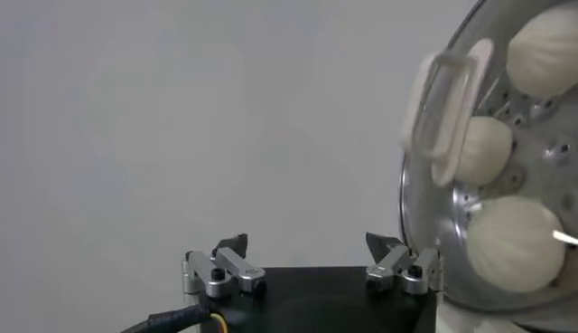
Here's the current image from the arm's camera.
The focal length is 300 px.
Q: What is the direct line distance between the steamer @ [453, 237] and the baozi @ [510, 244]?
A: 109 mm
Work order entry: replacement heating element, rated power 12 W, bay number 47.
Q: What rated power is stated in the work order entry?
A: The rated power is 12 W.
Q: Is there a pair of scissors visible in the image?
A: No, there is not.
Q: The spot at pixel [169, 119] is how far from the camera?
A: 605 mm
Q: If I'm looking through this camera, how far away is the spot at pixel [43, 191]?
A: 627 mm
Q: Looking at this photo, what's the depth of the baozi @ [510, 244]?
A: 231 mm
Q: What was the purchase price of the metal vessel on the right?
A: The price cannot be determined from the image.
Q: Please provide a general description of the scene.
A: A robotic gripper with two open metallic fingers extends from the bottom edge over a plain, pale grey surface. On the right, a round metal vessel with a perforated base and a light-coloured handle holds several white, rounded items that resemble buns. The left side of the surface is largely empty.
